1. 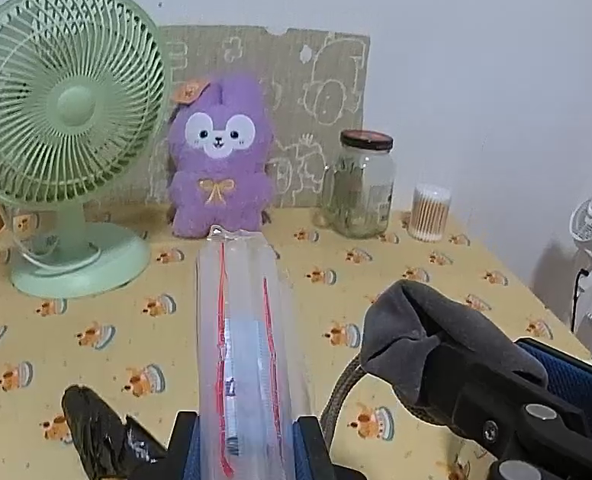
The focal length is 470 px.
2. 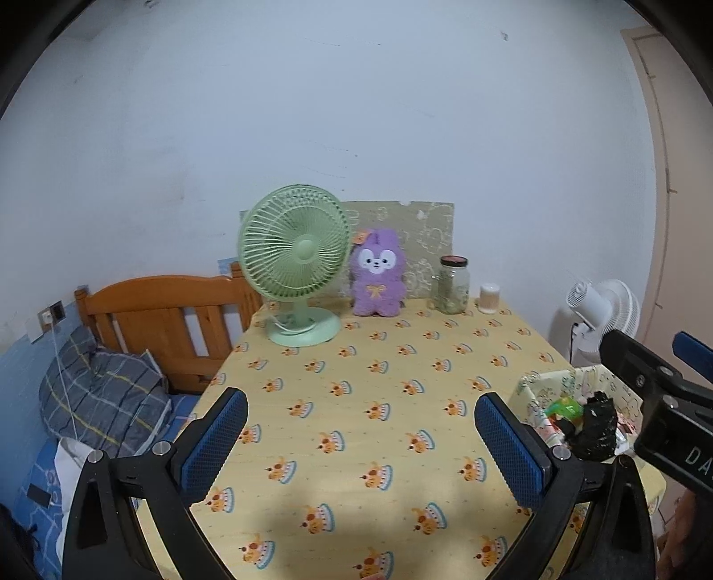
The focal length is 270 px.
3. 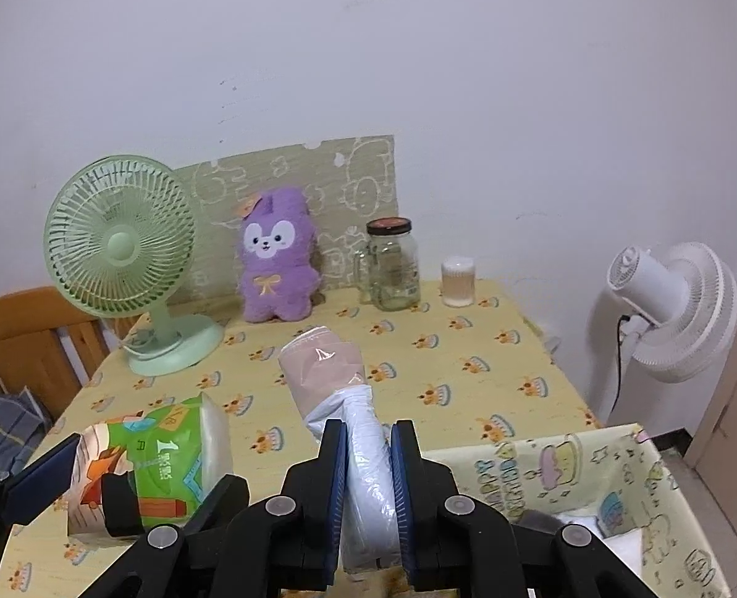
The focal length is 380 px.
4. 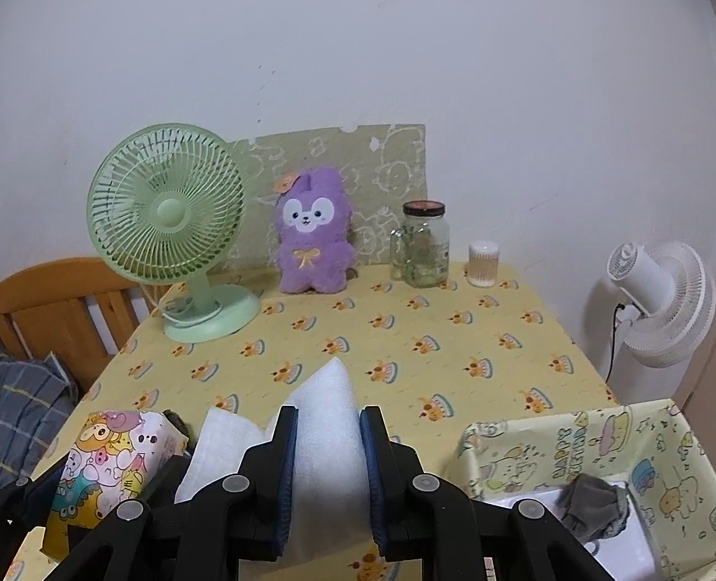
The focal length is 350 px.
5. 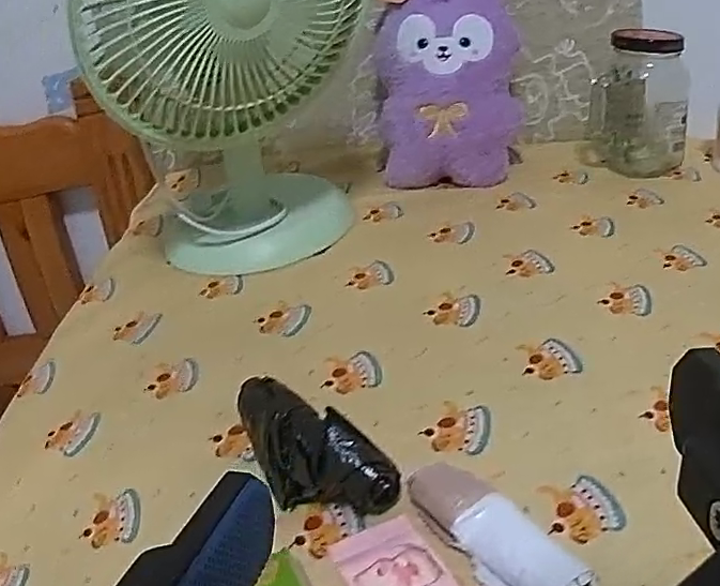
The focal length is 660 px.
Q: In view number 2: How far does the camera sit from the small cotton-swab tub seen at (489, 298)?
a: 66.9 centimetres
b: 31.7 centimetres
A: a: 66.9 centimetres
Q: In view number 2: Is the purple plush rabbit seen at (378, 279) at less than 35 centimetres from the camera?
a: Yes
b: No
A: b: No
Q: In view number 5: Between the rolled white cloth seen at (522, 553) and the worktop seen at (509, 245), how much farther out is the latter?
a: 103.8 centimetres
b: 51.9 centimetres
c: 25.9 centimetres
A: c: 25.9 centimetres
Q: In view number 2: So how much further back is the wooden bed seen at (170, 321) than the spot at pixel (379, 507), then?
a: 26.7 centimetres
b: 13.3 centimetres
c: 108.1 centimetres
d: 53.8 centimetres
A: d: 53.8 centimetres
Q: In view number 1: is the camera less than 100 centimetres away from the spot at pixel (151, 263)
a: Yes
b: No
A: a: Yes
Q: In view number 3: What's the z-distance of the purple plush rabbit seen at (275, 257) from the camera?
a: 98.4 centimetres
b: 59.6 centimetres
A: b: 59.6 centimetres
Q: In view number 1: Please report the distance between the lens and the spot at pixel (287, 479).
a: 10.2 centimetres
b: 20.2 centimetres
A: a: 10.2 centimetres
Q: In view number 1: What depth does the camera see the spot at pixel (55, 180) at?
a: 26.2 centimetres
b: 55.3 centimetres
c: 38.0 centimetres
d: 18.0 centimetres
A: c: 38.0 centimetres
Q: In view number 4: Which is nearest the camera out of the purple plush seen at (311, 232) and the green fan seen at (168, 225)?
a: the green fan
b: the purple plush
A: a: the green fan
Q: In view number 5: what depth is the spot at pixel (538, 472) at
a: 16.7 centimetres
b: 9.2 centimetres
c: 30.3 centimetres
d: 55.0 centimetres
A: c: 30.3 centimetres
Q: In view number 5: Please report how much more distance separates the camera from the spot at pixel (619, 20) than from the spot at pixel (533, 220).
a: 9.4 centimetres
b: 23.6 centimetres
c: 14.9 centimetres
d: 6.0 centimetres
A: a: 9.4 centimetres
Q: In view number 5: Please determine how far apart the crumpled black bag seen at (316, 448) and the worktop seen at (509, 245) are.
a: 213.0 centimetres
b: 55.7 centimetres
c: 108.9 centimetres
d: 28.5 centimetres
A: d: 28.5 centimetres
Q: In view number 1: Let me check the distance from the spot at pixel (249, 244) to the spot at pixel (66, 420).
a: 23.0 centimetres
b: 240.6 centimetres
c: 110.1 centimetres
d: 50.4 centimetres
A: a: 23.0 centimetres
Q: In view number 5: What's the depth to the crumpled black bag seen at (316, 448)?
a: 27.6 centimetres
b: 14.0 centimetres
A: a: 27.6 centimetres
